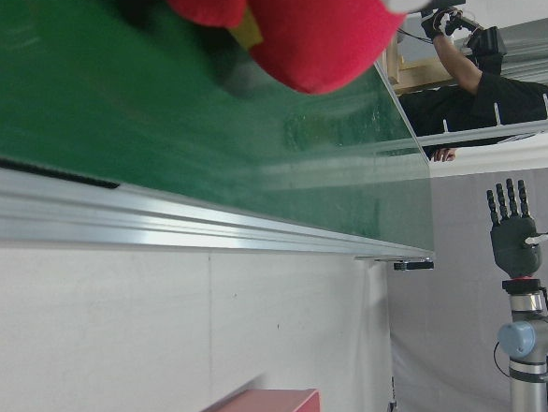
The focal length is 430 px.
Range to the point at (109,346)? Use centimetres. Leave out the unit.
39.8
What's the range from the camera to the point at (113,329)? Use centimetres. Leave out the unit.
40.4
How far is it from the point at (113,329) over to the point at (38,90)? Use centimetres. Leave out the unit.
33.0
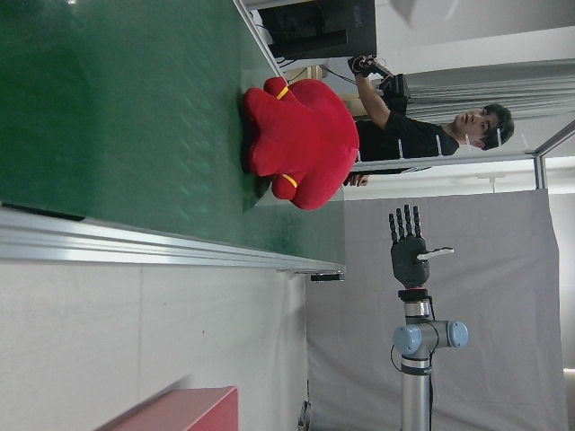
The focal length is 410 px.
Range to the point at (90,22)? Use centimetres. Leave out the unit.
20.3
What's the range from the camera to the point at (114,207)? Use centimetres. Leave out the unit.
21.7
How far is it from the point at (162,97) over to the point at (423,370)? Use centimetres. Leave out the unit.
107.9
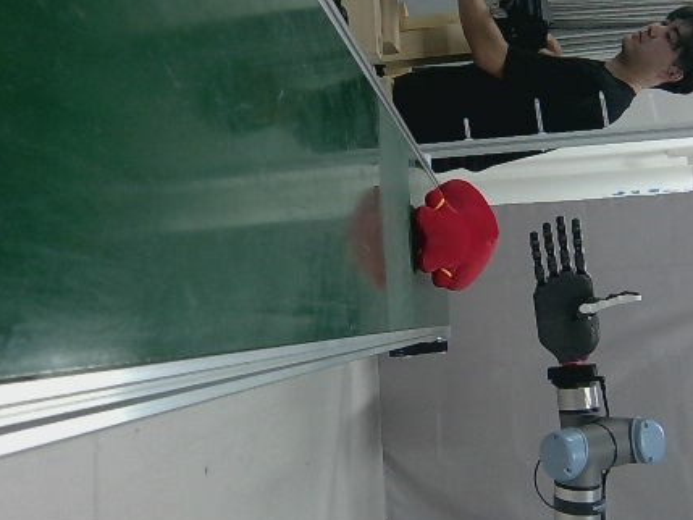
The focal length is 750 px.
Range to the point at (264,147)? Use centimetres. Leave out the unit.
40.3
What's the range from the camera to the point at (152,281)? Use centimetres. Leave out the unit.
27.1
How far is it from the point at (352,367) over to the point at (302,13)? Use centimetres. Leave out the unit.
106.0
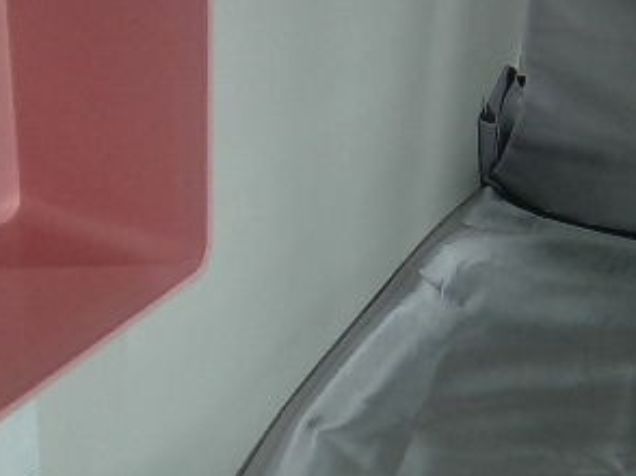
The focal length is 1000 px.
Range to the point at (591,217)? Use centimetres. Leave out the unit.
143.3
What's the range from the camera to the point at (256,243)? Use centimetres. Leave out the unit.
75.2
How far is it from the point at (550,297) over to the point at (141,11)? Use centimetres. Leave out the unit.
85.5
